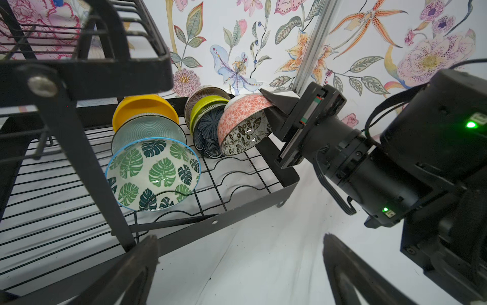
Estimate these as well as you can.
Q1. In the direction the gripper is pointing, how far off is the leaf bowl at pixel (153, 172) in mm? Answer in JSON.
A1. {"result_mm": 181}

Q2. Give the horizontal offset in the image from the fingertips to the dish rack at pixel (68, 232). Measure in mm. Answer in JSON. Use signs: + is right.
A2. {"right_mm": -241}

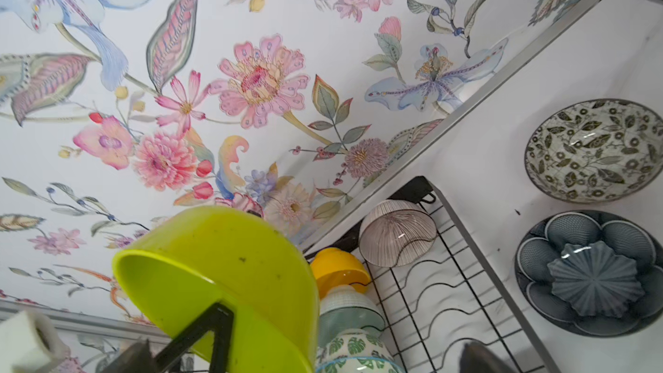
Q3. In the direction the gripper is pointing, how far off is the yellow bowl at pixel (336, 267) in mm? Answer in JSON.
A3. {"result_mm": 313}

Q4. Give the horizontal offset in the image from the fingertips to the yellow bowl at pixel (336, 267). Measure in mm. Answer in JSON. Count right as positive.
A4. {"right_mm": 58}

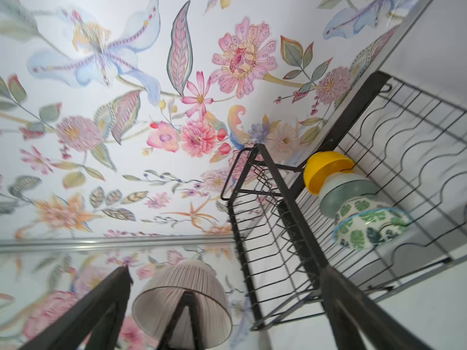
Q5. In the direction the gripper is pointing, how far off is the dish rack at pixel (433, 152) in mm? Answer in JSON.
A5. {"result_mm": 233}

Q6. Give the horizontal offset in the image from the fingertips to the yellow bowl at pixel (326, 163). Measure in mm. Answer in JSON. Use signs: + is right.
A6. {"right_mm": 227}

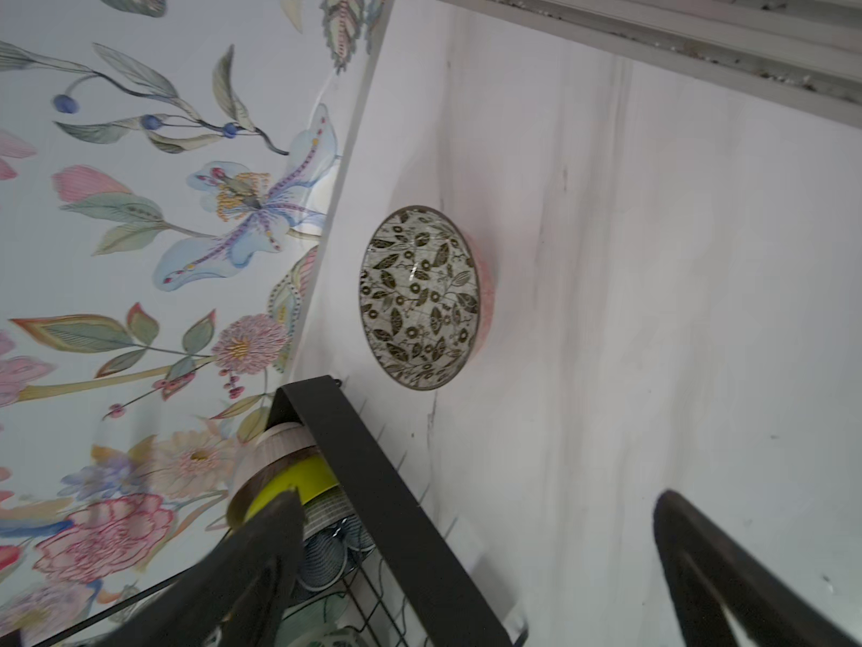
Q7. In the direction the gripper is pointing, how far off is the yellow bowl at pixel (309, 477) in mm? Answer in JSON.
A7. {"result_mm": 158}

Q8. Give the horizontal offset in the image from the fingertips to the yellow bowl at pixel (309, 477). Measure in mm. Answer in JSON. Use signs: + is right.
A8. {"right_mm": -138}

